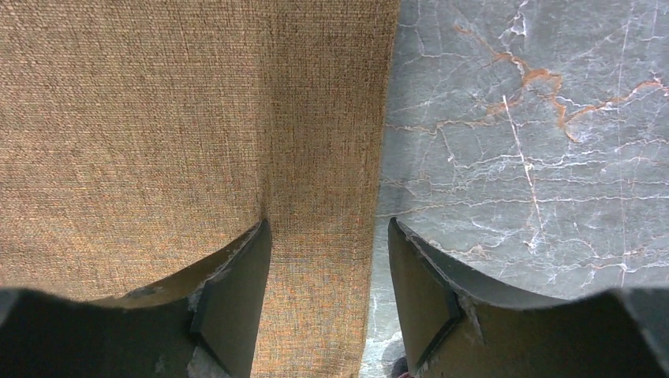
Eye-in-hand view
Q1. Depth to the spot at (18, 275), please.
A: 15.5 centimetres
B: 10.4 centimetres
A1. A

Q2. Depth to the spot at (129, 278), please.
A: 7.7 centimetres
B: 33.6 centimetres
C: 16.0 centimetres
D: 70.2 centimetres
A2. C

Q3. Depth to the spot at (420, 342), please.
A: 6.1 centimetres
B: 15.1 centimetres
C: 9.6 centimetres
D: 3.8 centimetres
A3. C

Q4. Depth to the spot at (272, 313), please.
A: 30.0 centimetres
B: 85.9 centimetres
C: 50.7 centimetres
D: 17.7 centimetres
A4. D

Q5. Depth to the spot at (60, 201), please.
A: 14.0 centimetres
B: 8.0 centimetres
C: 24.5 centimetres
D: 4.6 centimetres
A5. A

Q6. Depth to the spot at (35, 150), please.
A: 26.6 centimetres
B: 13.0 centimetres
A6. B

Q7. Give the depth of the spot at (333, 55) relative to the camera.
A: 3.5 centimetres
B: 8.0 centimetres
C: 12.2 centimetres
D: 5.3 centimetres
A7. C

